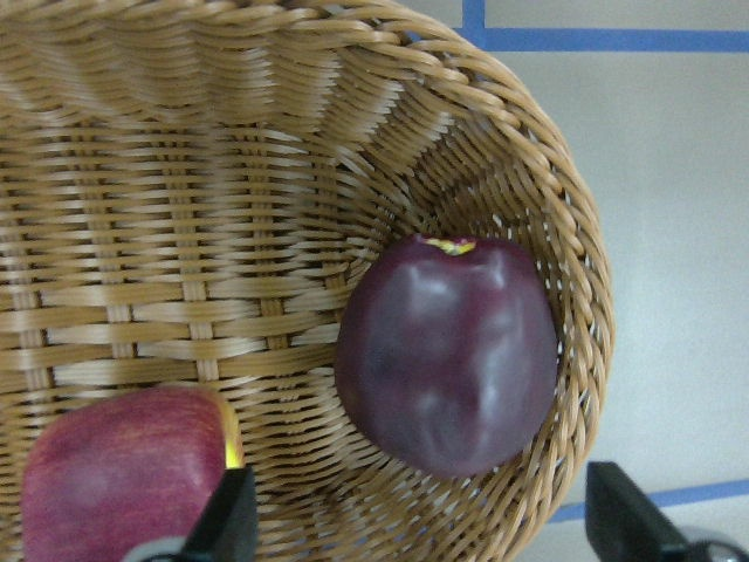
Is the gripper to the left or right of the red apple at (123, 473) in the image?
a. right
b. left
a
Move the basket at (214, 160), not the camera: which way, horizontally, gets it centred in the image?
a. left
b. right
b
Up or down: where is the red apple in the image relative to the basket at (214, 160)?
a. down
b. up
a
